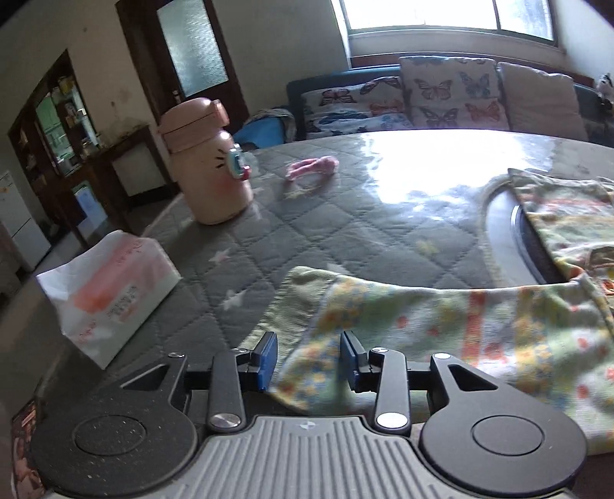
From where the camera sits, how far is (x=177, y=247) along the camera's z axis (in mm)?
319

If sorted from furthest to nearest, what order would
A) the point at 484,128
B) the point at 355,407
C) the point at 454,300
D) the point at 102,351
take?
1. the point at 484,128
2. the point at 102,351
3. the point at 454,300
4. the point at 355,407

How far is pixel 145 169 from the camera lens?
2.26 meters

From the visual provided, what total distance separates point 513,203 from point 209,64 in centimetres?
255.6

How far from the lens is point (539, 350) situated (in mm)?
124

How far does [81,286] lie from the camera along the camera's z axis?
199mm

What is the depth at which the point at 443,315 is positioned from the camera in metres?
0.17

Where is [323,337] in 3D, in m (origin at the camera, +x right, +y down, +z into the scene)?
(0.008, 0.042, 0.176)

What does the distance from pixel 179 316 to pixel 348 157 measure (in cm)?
32.3

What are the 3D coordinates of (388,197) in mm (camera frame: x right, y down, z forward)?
(83, -77, 294)

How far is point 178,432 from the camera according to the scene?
0.170ft

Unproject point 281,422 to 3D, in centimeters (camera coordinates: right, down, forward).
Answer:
(-0.7, 3.6, 6.1)

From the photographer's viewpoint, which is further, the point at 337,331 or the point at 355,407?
the point at 337,331

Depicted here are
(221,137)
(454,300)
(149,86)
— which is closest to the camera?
(454,300)

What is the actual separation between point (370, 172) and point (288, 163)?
149mm

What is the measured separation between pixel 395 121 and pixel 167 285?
1.50 m

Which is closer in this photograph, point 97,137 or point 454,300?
point 454,300

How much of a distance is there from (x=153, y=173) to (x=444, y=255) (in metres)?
2.75

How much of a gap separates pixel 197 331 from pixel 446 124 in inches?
64.45

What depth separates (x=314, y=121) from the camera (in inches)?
57.82

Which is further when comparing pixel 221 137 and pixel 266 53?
pixel 266 53

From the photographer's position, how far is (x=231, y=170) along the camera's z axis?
307 mm

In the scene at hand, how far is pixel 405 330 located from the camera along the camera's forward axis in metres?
0.17
